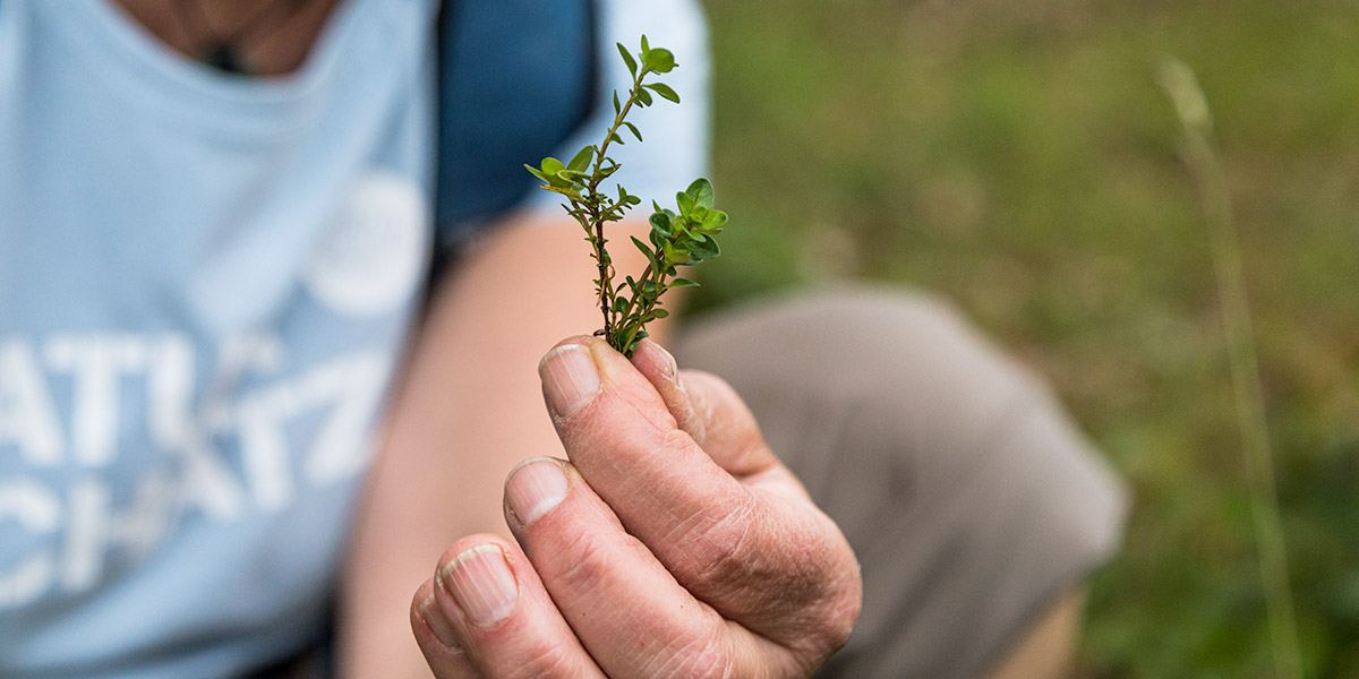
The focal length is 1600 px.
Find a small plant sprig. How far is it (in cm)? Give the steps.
Position in the image: (606, 206)
Endpoints: (620, 43), (631, 355)
Size in the image = √((631 - 620)² + (355 - 43)²) = 312 px
Real size ≈ 6.0 cm
Distance = focal length · real size / size in the image = 1600 · 6.0 / 312 = 30.8 cm
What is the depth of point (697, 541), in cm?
32.3
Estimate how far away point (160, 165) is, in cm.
45.8
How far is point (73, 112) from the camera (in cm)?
44.5
